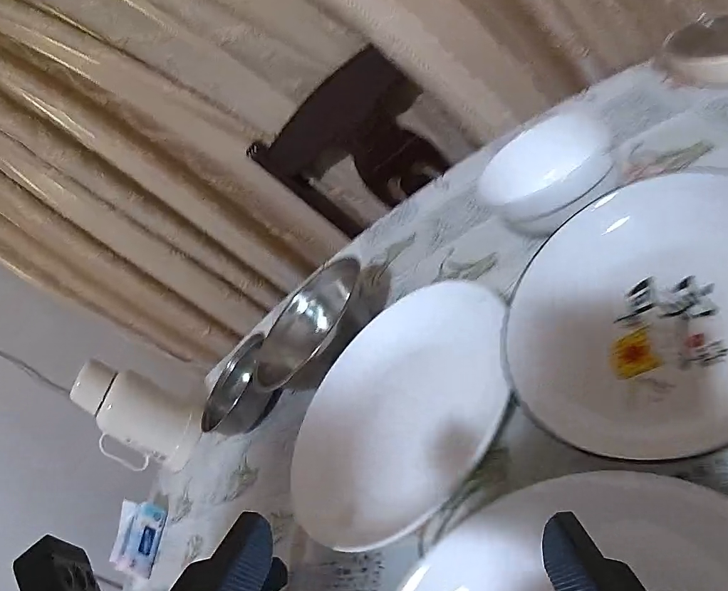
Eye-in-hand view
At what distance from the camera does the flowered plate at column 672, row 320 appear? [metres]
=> I'd estimate 0.176 m.
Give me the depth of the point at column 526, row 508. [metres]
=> It's roughly 0.153 m from the lens.
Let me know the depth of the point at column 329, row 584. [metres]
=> That's 0.241 m.
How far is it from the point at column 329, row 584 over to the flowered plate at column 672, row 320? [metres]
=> My estimate is 0.261 m.
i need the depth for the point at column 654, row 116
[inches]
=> I'd say 11.6 in.
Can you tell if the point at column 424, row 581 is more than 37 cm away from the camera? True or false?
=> False.
